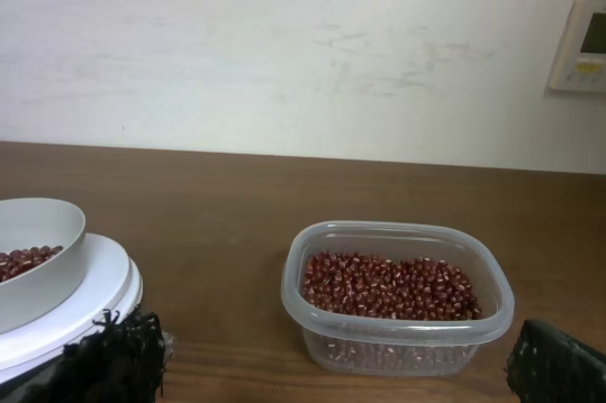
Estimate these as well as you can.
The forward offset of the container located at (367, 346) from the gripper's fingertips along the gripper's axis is 4.3 inches.
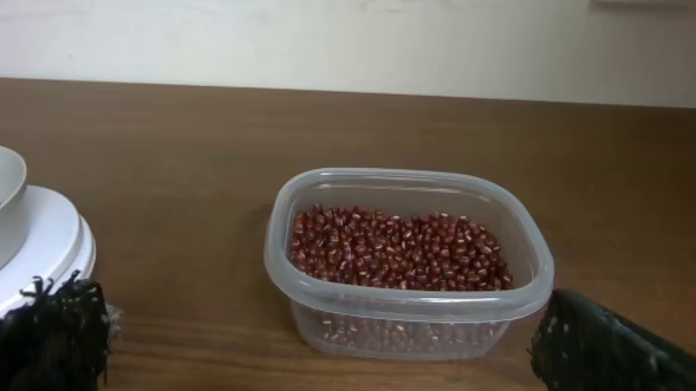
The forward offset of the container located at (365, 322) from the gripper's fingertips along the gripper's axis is 4.2 inches.
